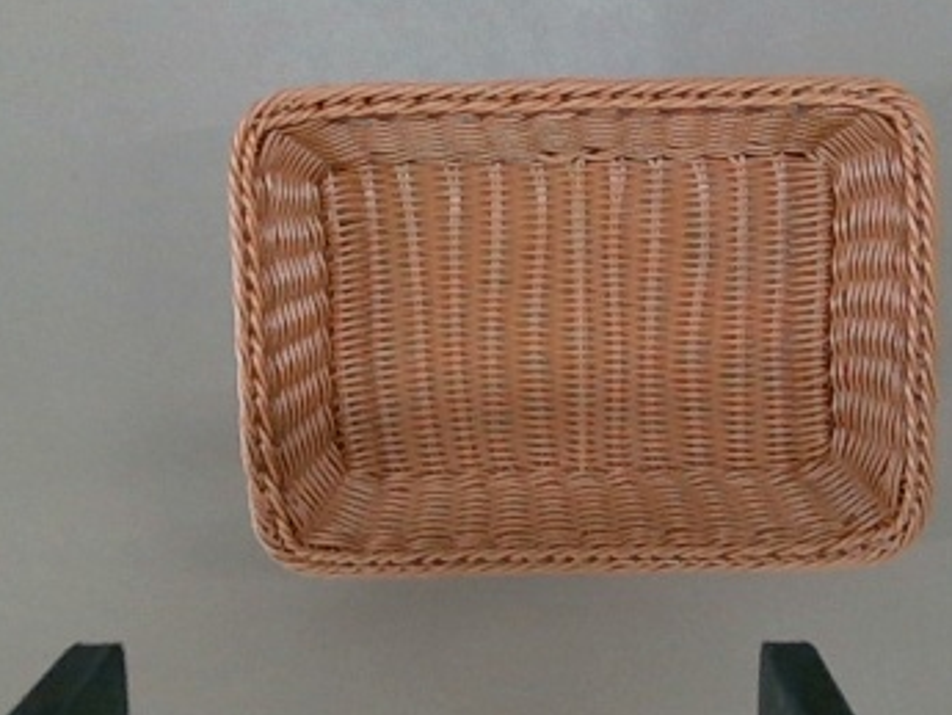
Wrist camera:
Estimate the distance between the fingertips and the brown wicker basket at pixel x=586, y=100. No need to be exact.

38 centimeters.

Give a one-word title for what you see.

Basket

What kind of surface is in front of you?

A plain grey surface

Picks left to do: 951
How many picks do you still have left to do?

I have 951 picks left to do.

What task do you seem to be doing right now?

Unclear; no task is evident

